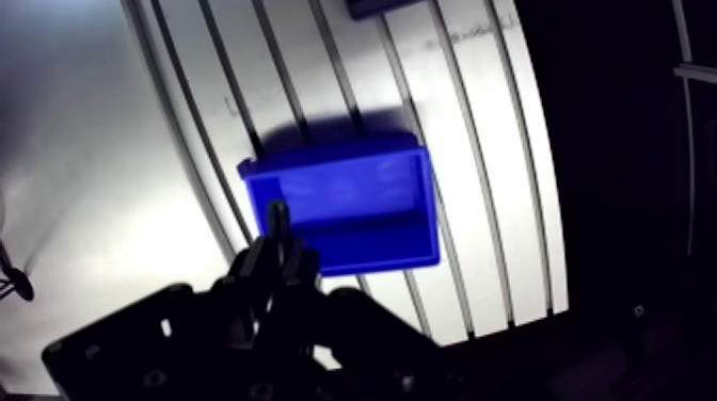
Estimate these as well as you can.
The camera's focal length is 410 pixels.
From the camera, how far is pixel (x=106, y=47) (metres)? 0.345 metres.
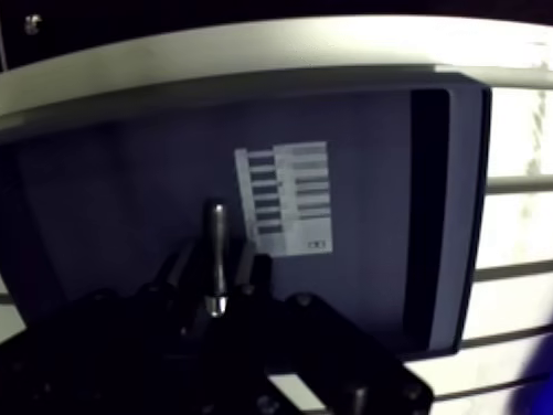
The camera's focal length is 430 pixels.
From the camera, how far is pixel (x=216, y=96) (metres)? 0.134 metres.
